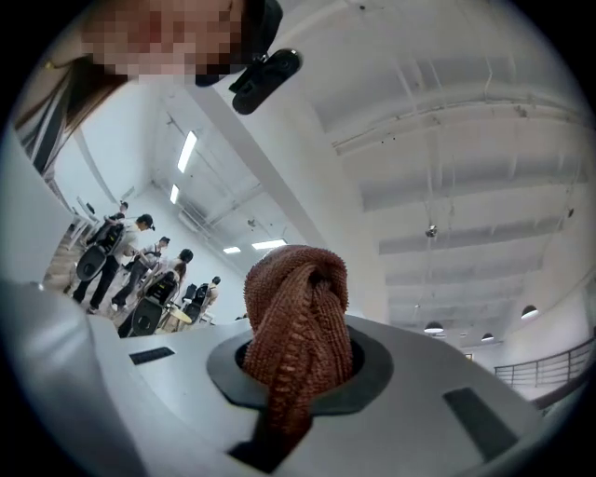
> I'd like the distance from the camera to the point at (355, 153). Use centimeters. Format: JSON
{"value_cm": 193}
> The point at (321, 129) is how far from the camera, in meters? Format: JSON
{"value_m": 1.71}
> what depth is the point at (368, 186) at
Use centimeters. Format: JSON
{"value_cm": 239}
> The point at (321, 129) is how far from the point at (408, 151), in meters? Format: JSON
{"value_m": 1.36}
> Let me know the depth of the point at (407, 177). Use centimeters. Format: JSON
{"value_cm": 193}
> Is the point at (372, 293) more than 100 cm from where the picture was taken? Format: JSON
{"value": true}
